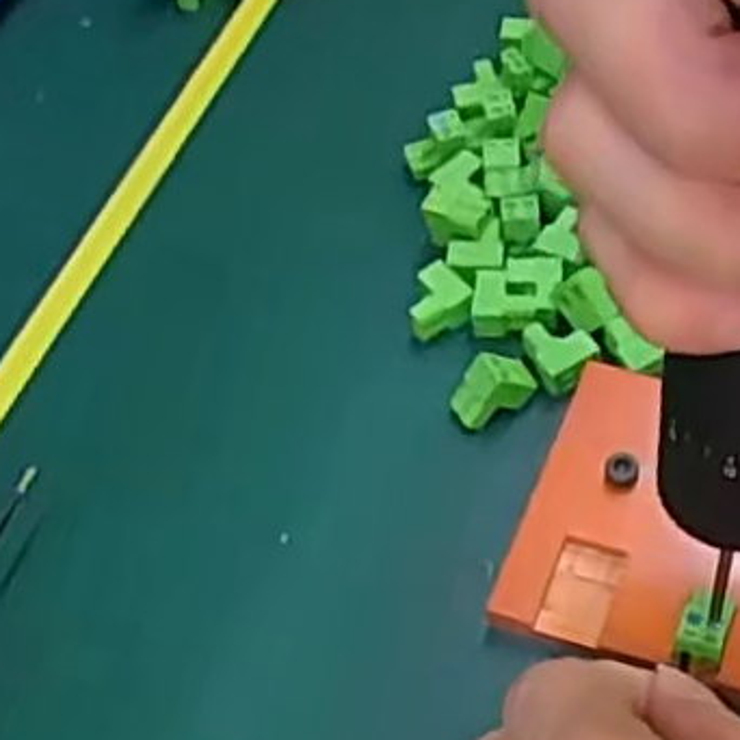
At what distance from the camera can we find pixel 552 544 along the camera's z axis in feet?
1.05

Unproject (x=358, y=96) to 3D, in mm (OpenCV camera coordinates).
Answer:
(-3, -88, 446)

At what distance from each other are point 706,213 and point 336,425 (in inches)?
7.93

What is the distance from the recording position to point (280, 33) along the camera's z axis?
0.45m

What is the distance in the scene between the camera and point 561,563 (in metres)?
0.32

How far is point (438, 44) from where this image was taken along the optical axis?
45.9 cm

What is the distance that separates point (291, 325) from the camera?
39.9cm

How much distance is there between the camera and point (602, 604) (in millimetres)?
311

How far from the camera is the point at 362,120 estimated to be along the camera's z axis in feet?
1.44

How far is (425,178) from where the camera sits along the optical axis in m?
0.40

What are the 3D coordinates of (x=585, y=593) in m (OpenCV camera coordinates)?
(0.052, 0.054, 0.313)

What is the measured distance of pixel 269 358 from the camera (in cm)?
38.9

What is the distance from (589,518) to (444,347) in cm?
7.2

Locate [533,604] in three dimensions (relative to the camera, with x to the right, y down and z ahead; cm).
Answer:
(3.9, 5.6, 31.2)
